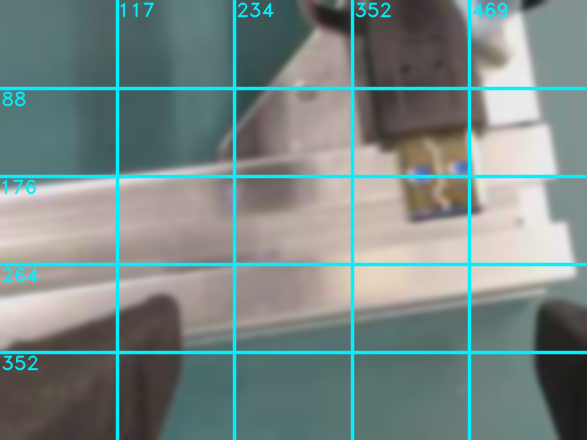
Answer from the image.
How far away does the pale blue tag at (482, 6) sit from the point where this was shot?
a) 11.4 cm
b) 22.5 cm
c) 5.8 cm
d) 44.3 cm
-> b) 22.5 cm
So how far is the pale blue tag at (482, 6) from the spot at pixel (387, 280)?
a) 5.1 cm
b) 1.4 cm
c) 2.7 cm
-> a) 5.1 cm
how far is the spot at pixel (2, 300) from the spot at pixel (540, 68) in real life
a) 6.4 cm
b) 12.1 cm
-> b) 12.1 cm
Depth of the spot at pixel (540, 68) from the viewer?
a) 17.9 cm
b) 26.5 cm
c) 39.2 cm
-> b) 26.5 cm
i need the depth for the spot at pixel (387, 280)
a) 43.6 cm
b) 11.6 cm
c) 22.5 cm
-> c) 22.5 cm
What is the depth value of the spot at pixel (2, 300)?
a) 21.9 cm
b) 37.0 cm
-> a) 21.9 cm
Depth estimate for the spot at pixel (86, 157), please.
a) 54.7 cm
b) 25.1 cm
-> b) 25.1 cm
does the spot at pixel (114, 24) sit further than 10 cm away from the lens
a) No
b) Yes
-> b) Yes
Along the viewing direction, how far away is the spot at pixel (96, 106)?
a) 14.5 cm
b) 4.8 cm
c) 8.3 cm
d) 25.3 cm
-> d) 25.3 cm
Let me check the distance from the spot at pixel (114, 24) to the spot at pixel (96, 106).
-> 1.7 cm
